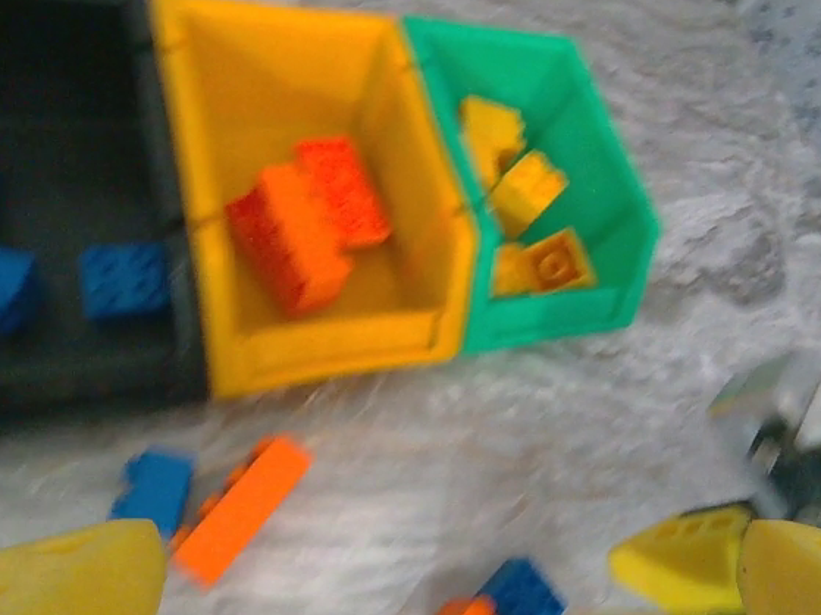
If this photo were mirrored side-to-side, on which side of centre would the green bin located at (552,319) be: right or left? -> left
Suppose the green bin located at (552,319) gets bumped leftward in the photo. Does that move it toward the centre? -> yes
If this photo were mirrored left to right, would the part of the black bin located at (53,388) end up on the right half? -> yes
